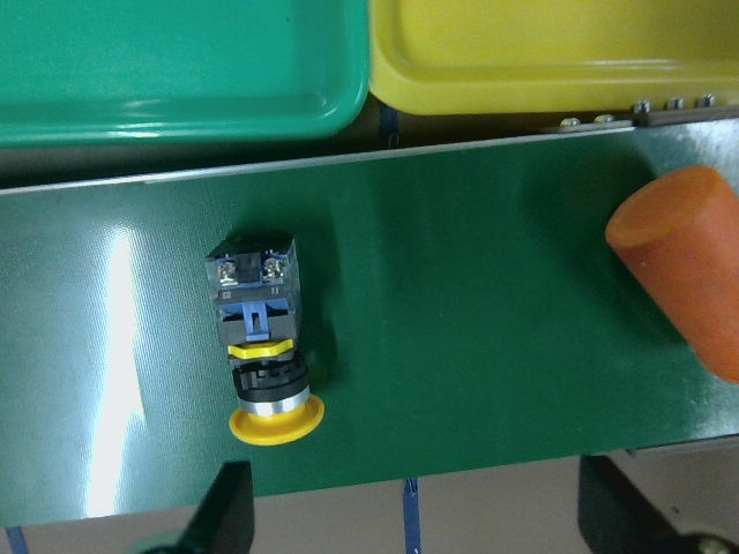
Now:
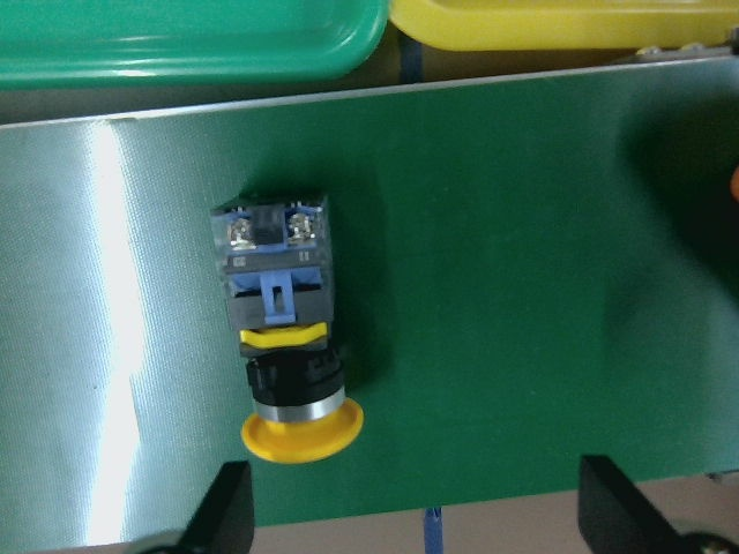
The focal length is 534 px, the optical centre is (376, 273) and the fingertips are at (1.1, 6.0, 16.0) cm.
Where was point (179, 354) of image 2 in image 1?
[179, 362]
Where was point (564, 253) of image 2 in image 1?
[483, 280]
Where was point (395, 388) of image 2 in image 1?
[350, 386]
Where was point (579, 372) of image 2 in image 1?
[497, 372]
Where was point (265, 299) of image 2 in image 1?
[246, 322]
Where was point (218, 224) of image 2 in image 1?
[211, 267]
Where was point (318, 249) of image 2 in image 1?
[285, 285]
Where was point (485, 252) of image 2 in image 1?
[420, 279]
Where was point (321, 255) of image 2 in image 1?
[288, 290]
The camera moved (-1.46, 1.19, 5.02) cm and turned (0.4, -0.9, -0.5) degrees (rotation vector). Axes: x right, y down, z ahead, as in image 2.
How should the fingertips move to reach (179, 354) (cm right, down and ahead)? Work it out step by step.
Same point in image 1: (179, 362)
Lens distortion: small
Without the rotation = (179, 362) rotated by (-0.4, 0.9, 0.5) degrees = (187, 364)
Disparity in y = 364 − 354 = 10 px
Pixels from centre = 364 − 273 = 91 px
Depth = (focal length × move down − pixels from centre × move ahead) / disparity = (534 × 1.19 − 91 × 5.02) / 10 = (635.46 − 456.82) / 10 = 178.64 / 10 = 17.9 cm
Right of the camera = (x − centre x) × depth / focal length = (179 − 376) × 17.9 / 534 = -6.6 cm
Down from the camera = (y − centre y) × depth / focal length = (354 − 273) × 17.9 / 534 = 2.7 cm
Offset = (right, down, depth) − fingertips = (-6.6, 2.7, 17.9) − (1.1, 6.0, 16.0) = (-7.7, -3.3, 1.9) cm
Would closing now pinch that exact spot? no
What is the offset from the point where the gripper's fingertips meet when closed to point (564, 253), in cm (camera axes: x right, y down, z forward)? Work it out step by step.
Same point in image 1: (483, 280)
Lens distortion: small
Without the rotation = (483, 280) rotated by (-0.4, 0.9, 0.5) degrees = (492, 285)
Disparity in x = 492 − 564 = -72 px
Pixels from centre = 492 − 376 = 116 px
Depth = (focal length × move right − pixels from centre × move ahead) / disparity = (534 × (-1.46) − 116 × 5.02) / (-72) = (-779.64 − 582.32) / (-72) = -1361.96 / (-72) = 18.9 cm
Right of the camera = (x − centre x) × depth / focal length = (564 − 376) × 18.9 / 534 = 6.7 cm
Down from the camera = (y − centre y) × depth / focal length = (253 − 273) × 18.9 / 534 = -0.7 cm
Offset = (right, down, depth) − fingertips = (6.7, -0.7, 18.9) − (1.1, 6.0, 16.0) = (5.6, -6.7, 2.9) cm
Would closing now pinch that exact spot? no
